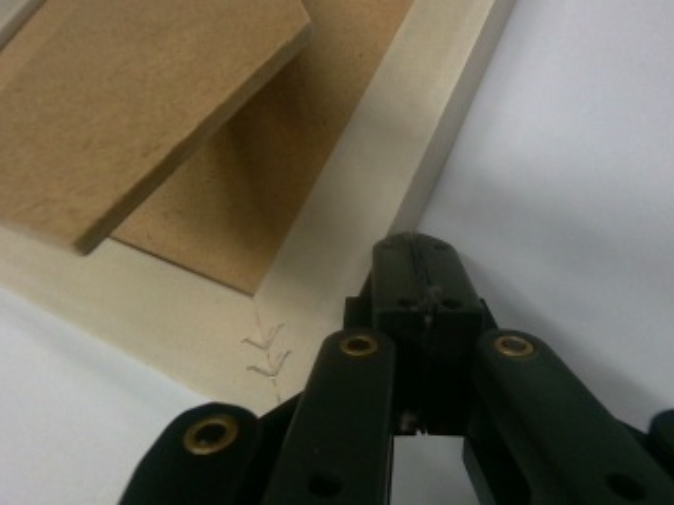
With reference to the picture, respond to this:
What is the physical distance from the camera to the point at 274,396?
0.336 ft

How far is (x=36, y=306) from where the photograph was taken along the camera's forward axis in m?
0.158

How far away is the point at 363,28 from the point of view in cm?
17.0

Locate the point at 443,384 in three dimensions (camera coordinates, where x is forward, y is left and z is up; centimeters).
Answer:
(7.8, -1.8, -2.3)

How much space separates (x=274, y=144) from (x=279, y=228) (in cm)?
3.8

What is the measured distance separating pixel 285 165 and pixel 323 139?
0.048ft

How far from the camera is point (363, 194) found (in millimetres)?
123

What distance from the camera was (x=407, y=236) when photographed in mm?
106

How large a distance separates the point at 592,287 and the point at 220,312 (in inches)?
3.84

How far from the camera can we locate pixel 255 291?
0.410 ft

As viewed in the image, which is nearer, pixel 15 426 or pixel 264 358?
pixel 264 358

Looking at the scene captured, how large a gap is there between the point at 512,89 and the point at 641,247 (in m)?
0.064

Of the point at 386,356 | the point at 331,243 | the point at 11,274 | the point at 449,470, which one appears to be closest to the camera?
the point at 386,356

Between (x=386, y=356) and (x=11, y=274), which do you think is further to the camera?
(x=11, y=274)

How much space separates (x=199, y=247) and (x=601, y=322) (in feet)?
0.375

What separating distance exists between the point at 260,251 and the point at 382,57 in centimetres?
7.9

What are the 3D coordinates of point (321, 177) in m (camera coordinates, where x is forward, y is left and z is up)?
(0.137, 0.004, 0.022)

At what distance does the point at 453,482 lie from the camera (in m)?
0.098

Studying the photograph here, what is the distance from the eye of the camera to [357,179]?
5.03 inches

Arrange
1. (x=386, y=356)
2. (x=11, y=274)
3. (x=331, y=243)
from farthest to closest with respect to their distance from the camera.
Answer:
(x=11, y=274) → (x=331, y=243) → (x=386, y=356)

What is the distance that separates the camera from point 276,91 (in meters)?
0.169

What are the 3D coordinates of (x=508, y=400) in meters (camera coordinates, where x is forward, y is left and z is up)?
(0.059, -0.023, -0.020)

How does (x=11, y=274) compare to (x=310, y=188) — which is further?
(x=11, y=274)
